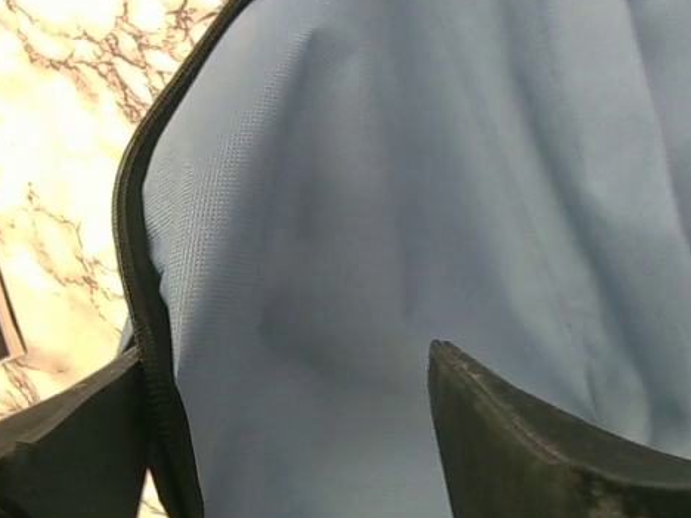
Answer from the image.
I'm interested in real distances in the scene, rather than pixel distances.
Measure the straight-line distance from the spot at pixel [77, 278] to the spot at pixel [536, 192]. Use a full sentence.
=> The distance from the spot at pixel [77, 278] to the spot at pixel [536, 192] is 301 mm.
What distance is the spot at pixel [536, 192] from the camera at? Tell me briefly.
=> The spot at pixel [536, 192] sits 262 mm from the camera.
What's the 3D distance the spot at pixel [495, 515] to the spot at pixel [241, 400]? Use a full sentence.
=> The distance separating the spot at pixel [495, 515] and the spot at pixel [241, 400] is roughly 78 mm.
